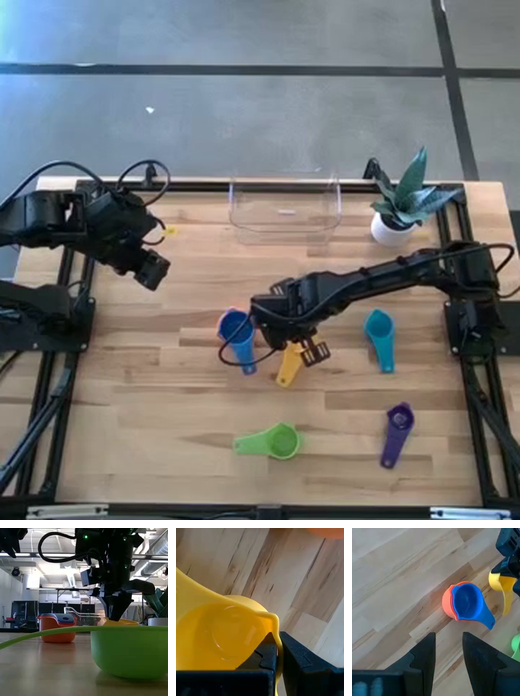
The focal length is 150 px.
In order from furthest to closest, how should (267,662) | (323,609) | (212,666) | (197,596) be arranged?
1. (323,609)
2. (212,666)
3. (197,596)
4. (267,662)

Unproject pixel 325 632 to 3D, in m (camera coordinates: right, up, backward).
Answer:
(0.066, -0.021, -0.149)

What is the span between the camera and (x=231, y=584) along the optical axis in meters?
0.13

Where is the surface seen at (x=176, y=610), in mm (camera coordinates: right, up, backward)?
(-49, 1, -90)

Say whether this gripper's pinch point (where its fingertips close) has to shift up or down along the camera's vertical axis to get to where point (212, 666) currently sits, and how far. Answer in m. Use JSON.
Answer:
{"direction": "down", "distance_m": 0.024}

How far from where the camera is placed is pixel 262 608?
134 mm

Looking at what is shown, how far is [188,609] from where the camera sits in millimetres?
90

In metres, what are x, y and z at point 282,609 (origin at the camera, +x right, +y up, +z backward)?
(0.020, 0.002, -0.138)

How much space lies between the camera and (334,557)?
13.1 centimetres

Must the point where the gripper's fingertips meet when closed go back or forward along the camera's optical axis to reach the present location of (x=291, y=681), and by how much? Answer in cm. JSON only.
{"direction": "back", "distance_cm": 3.7}

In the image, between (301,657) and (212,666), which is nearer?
(301,657)

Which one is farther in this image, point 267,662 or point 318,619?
point 318,619

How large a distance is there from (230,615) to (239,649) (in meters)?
0.03

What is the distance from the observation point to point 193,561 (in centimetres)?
12.0

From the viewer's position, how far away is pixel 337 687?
0.04m

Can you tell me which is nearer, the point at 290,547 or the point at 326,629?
the point at 290,547

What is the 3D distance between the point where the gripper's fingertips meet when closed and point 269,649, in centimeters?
3.4

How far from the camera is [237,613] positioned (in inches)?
4.85

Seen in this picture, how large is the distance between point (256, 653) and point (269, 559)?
84 millimetres

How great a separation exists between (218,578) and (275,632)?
67mm

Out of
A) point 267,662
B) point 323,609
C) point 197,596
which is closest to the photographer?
point 267,662

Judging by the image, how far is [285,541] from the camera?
12.3cm

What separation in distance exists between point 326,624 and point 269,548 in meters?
0.09

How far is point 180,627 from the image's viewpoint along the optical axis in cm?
9.9

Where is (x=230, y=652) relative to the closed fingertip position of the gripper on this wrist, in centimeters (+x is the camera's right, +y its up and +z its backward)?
(-3.8, -1.5, -2.0)
